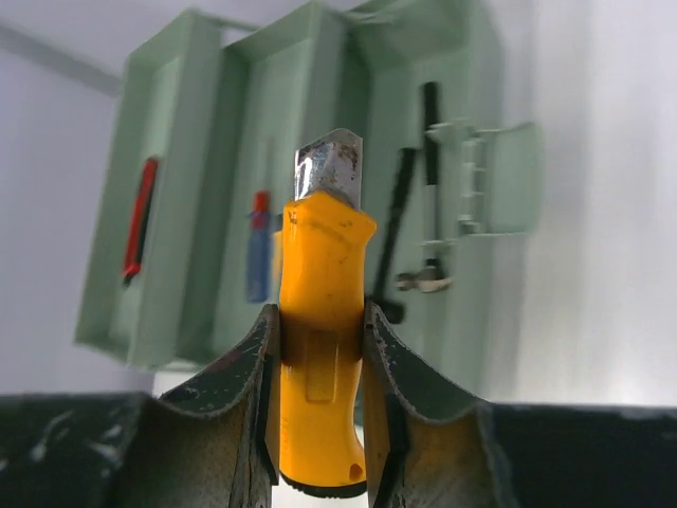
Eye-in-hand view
> In three-dimensional space, how far apart are the yellow utility knife at pixel 319,360 and the surface at 523,304?
about 31 cm
> How far is the surface at 524,383 from me, looking through this camera?
about 38 cm
> Quick one: depth of the yellow utility knife at pixel 319,360?
about 14 cm
> Distance between the surface at 115,53 and the surface at 524,383 please
about 80 cm
> What's the camera depth reading for the surface at 523,304?
about 39 cm
